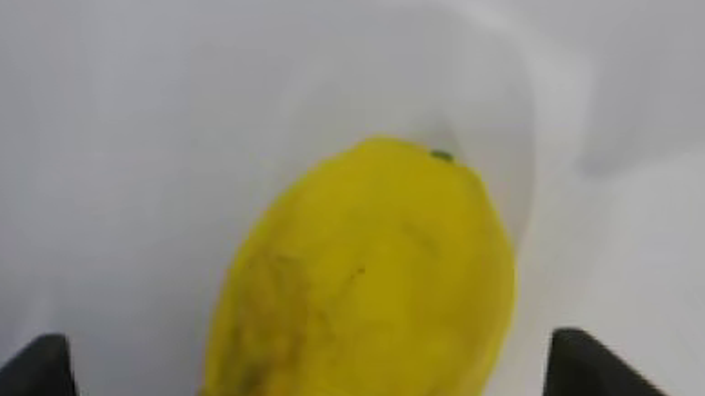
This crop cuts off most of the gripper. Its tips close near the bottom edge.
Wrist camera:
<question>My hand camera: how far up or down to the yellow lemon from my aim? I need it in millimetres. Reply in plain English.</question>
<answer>In the end effector frame, the vertical misalignment between the approach axis and the yellow lemon is 2 millimetres up.</answer>
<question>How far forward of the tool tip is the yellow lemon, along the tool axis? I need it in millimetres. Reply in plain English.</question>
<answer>The forward offset of the yellow lemon from the gripper's fingertips along the gripper's axis is 17 millimetres.</answer>
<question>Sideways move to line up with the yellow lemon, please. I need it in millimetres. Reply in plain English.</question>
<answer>The sideways correction needed to align the end effector with the yellow lemon is 9 millimetres to the right.</answer>
